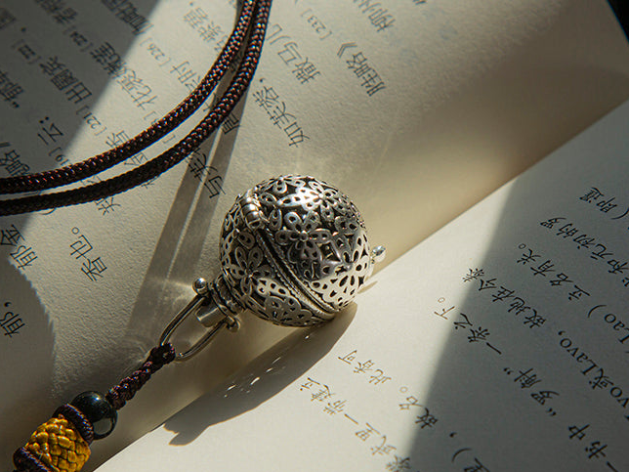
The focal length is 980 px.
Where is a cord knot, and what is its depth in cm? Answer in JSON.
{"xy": [53, 453], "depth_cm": 12.4}
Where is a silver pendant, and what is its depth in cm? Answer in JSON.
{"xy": [284, 258], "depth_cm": 12.6}
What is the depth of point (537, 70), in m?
0.149
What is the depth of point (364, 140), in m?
0.141
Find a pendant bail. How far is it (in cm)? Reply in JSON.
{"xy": [203, 317], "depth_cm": 13.1}
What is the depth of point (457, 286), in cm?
12.9
